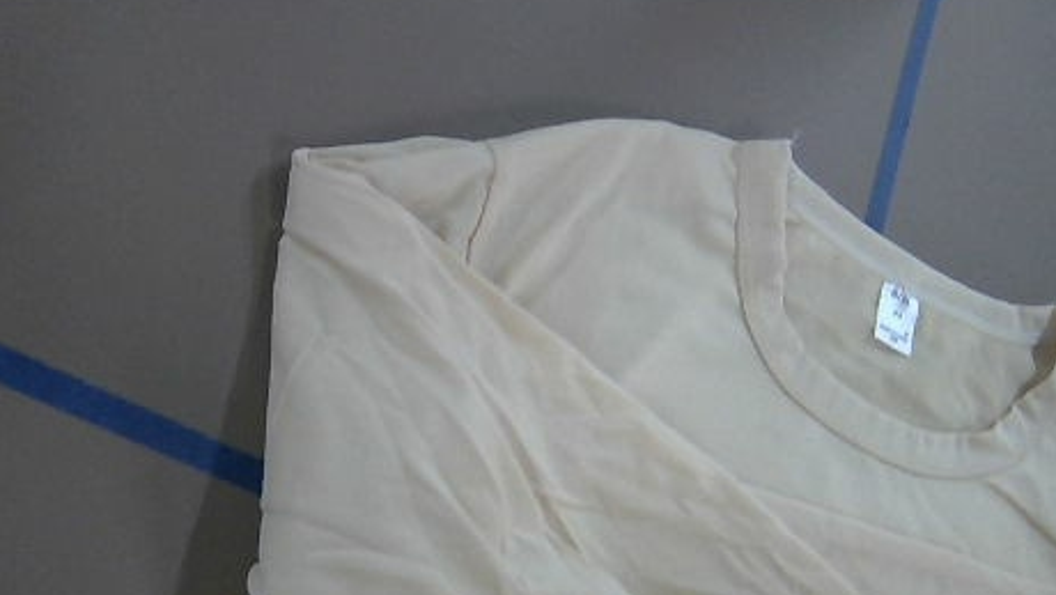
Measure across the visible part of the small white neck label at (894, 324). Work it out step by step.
Real span ≈ 2.6 cm
Edges: (891, 348), (901, 287)
Apparent span = √((901 - 891)² + (348 - 287)²) = 62 px
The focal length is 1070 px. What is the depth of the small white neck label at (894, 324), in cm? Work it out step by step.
Distance from the camera = focal length × real span / apparent span = 1070 × 2.6 / 62 = 44.9 cm
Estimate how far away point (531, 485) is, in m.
0.340
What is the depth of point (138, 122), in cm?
31.8
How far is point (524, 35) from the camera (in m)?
0.377
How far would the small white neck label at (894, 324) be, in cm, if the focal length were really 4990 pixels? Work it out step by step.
Distance from the camera = focal length × real span / apparent span = 4990 × 2.6 / 62 = 209.3 cm
